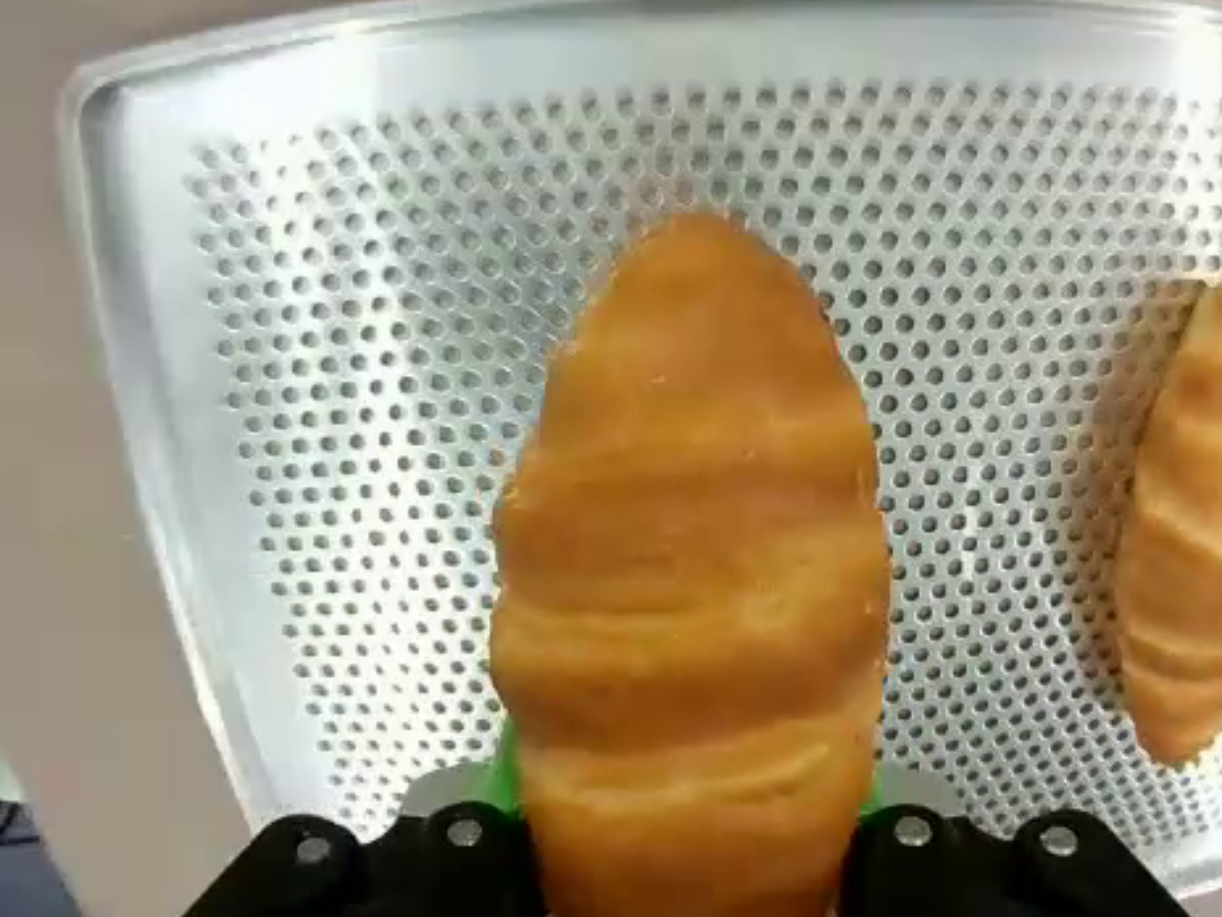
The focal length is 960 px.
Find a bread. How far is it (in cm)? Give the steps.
Pixel: (691, 541)
Edges: (493, 627), (886, 636)
Span in pixels = √((886 - 493)² + (636 - 627)²) = 393 px
True span ≈ 4.4 cm
Distance = focal length × true span / span in pixels = 960 × 4.4 / 393 = 10.7 cm
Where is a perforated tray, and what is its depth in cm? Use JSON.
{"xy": [351, 214], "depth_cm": 22.1}
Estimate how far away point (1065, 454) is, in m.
0.248
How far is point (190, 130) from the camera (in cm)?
20.9
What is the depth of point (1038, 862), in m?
0.093
